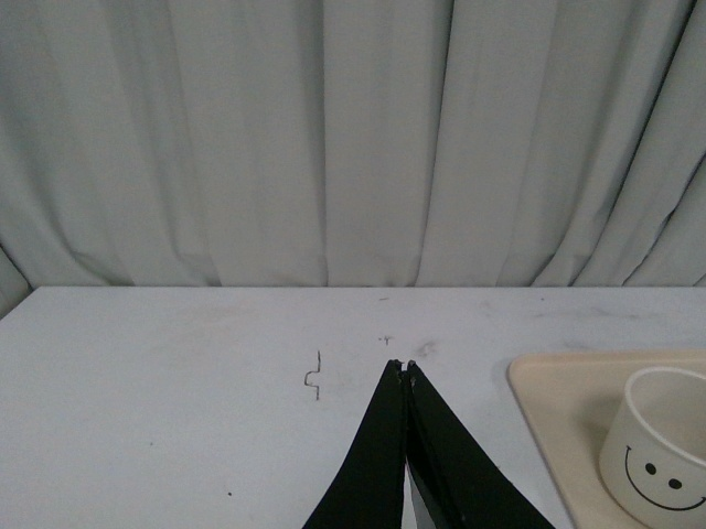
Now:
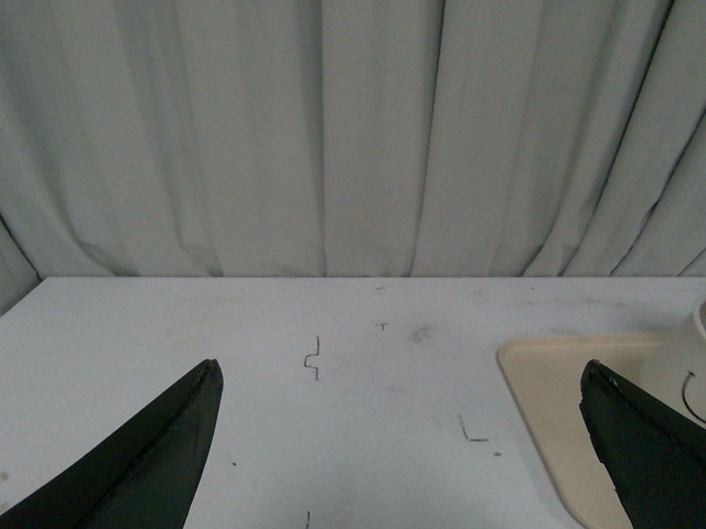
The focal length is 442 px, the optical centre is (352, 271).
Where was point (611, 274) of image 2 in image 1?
[624, 285]
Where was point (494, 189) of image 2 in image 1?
[503, 196]
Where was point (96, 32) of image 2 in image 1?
[85, 33]
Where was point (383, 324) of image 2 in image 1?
[387, 338]
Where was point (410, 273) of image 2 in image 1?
[415, 283]
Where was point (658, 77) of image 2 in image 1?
[678, 80]
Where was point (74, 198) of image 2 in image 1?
[65, 206]
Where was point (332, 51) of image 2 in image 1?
[334, 53]
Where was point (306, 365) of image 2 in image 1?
[306, 383]
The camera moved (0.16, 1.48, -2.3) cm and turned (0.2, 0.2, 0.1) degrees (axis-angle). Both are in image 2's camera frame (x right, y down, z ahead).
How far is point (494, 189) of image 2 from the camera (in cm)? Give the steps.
In image 1: (503, 196)
Lens distortion: small
With the camera's turn undone = (503, 196) rotated by (-0.2, -0.2, -0.1) degrees = (501, 197)
Shift in y = 197 - 189 = 8 px, too small to triangulate
Depth ~ 53.6 cm
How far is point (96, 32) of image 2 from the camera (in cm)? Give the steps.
In image 1: (85, 33)
Lens distortion: small
With the camera's turn undone = (85, 33) rotated by (-0.2, -0.2, -0.1) degrees = (83, 35)
Shift in x = 83 - 96 = -13 px
Pixels from centre = 83 - 352 = -269 px
Depth = (focal length * move right - pixels from centre * move ahead) / shift = (442 * 0.16 - (-269) * (-2.3)) / (-13) = (70.72 - 618.7) / (-13) = -547.98 / (-13) = 42.2 cm
